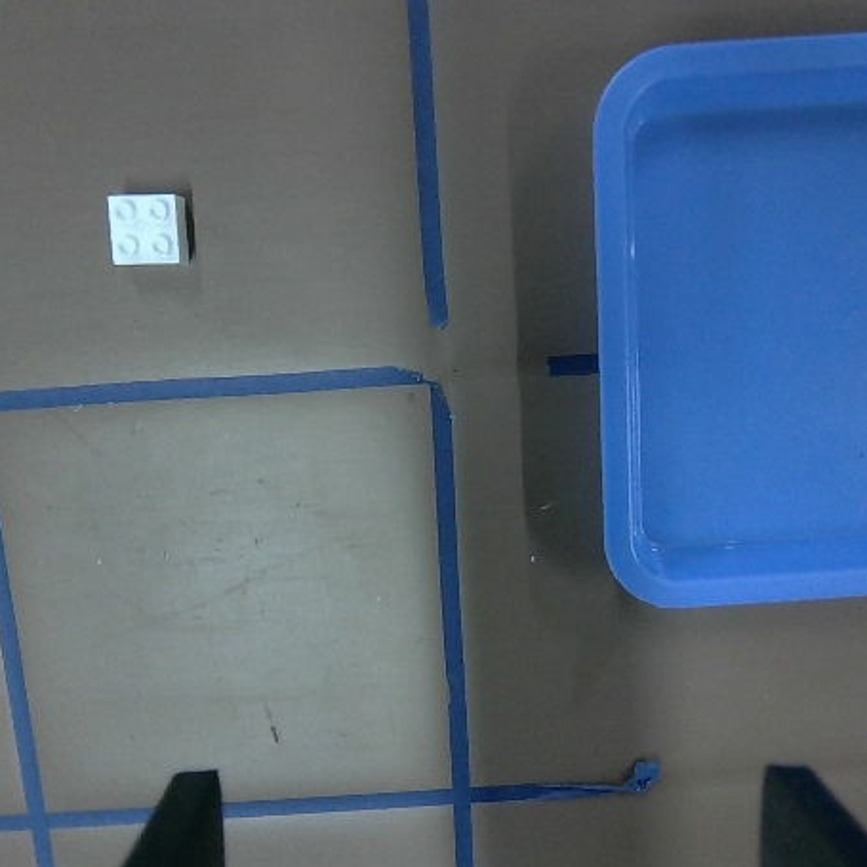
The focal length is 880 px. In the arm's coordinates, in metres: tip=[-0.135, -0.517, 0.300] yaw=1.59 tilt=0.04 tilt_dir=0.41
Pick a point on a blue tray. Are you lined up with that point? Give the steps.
Blue tray: pixel (814, 201)
Going straight down, the gripper lands at: (445, 479)
Gap right in the image ≈ 0.186 m
Gap up in the image ≈ 0.137 m
Image right, in the arm's axes = (cos(yaw), sin(yaw)) = (cos(1.59), sin(1.59)) = (-0.019, 1.000)
Image up, in the arm's axes = (-sin(yaw), cos(yaw)) = (-1.000, -0.019)
Move = gap right × image right + gap up × image up = 0.186 × (-0.019, 1.000) + 0.137 × (-1.000, -0.019) = (-0.141, 0.183) m
Goal = tip + move = (-0.135, -0.517) + (-0.141, 0.183) = (-0.276, -0.334) m
Length of the move = √((-0.141)² + 0.183²) = 0.231 m
Lined up (within 0.02 m)? 0.231 ≥ 0.02, so no
